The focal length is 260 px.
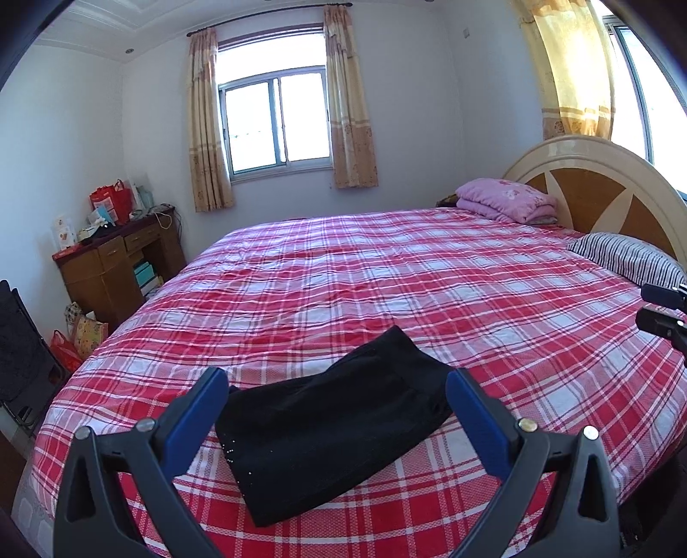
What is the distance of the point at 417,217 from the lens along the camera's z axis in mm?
1273

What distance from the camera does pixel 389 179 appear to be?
213.0 centimetres

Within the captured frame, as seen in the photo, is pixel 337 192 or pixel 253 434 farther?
pixel 337 192

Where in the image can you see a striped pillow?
[627,256]

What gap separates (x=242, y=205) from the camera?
2.177m

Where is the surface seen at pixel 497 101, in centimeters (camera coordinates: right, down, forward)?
(122.4, -144.4, 130.0)

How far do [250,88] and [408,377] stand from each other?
2.624m

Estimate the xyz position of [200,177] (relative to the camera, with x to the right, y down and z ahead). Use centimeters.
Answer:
(-117.7, -100.9, 192.2)

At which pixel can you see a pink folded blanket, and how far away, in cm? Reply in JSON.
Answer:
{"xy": [507, 200], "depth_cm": 106.9}

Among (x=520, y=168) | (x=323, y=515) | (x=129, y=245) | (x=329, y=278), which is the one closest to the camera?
(x=323, y=515)

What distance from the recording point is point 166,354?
39.9 cm

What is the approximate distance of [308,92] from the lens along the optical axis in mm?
1847

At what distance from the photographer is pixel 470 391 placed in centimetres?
8.9

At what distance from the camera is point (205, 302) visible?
0.574 meters

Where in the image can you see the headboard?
(601, 180)

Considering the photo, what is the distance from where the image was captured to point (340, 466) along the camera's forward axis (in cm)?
21.5

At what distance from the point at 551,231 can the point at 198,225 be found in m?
2.684

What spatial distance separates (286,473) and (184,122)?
2713mm

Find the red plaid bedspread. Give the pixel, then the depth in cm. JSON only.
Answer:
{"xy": [387, 275], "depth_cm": 64.9}

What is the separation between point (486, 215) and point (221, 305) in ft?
4.401

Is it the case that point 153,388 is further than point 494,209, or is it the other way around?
point 494,209
